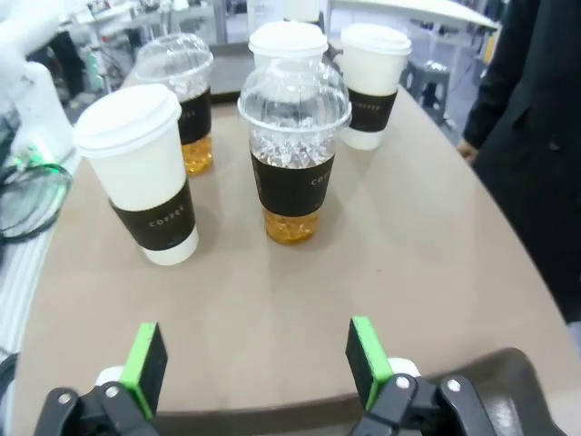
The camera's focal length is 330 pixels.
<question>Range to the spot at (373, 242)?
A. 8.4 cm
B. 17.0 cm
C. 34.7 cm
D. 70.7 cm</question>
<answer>C</answer>
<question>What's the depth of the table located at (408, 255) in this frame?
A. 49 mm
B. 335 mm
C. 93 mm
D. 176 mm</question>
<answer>B</answer>
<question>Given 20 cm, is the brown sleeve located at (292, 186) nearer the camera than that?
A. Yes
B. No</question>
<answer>B</answer>
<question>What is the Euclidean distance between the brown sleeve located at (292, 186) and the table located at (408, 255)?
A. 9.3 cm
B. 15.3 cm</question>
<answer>B</answer>
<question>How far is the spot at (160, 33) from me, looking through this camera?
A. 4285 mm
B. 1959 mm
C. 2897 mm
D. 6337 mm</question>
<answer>B</answer>
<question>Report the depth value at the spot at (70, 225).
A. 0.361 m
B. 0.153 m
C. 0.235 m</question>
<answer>A</answer>
